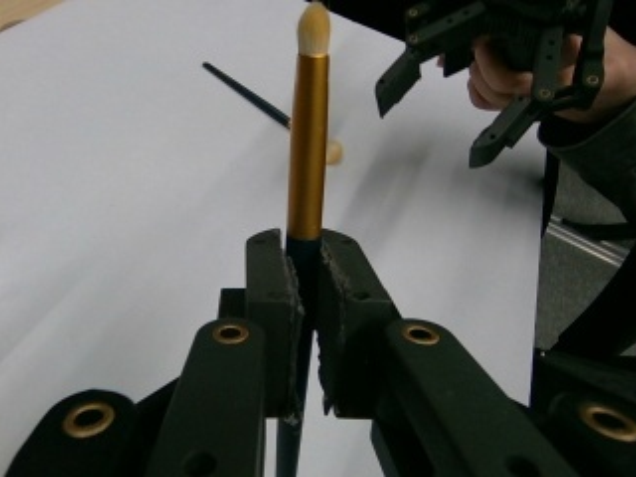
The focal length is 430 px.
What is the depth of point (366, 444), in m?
0.234
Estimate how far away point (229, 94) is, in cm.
39.2
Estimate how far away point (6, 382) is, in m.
0.220
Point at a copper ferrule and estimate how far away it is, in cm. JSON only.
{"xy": [309, 124], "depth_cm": 8.6}
